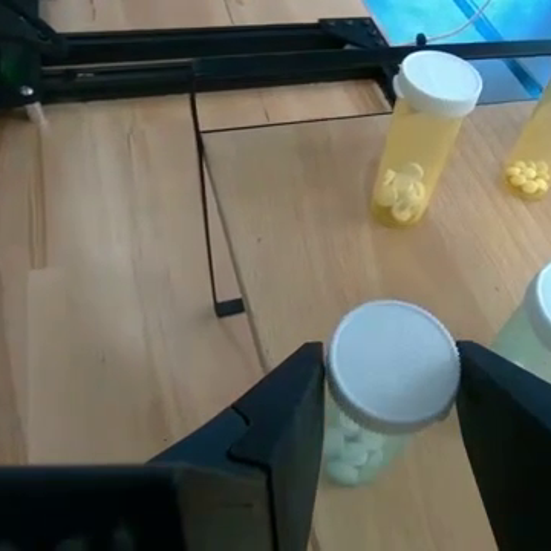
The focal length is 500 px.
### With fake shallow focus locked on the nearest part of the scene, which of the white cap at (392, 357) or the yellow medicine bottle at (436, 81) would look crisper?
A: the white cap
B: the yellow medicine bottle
A

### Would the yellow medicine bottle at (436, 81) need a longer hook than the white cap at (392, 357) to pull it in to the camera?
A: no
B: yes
B

